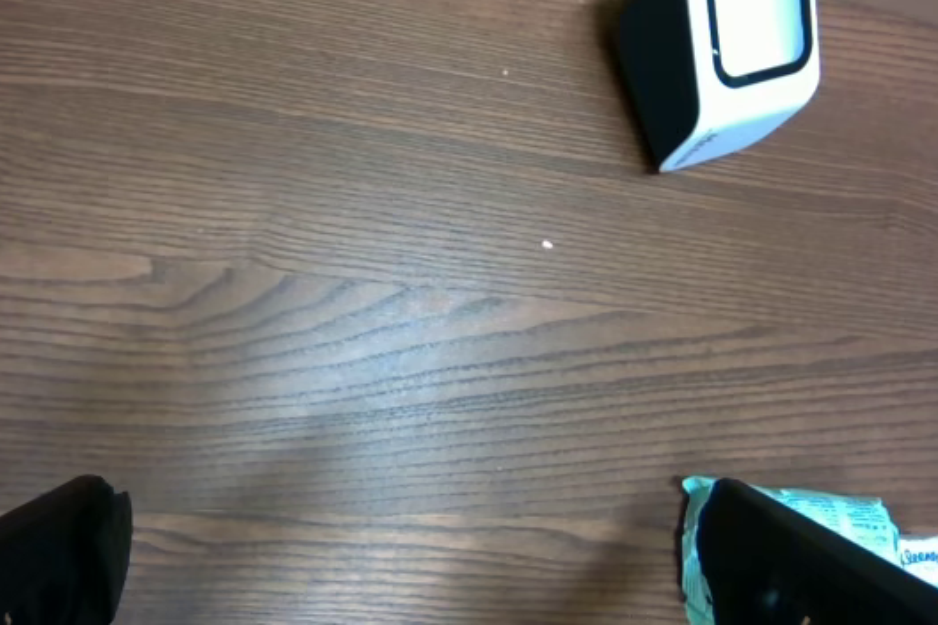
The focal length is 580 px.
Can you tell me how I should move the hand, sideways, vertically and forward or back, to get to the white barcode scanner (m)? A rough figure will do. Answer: 0.17 metres to the right; 0.07 metres up; 0.26 metres forward.
